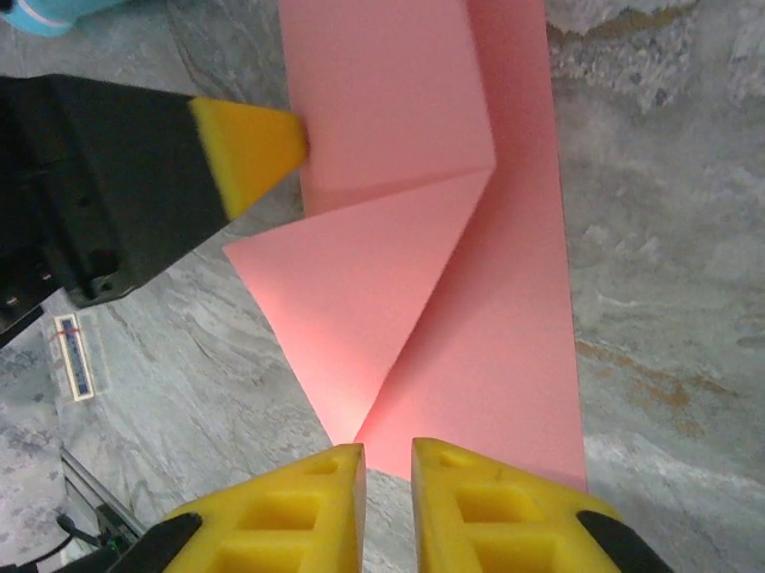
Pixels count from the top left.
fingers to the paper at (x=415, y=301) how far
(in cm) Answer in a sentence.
The paper is located 5.4 centimetres from the end effector's fingertips.

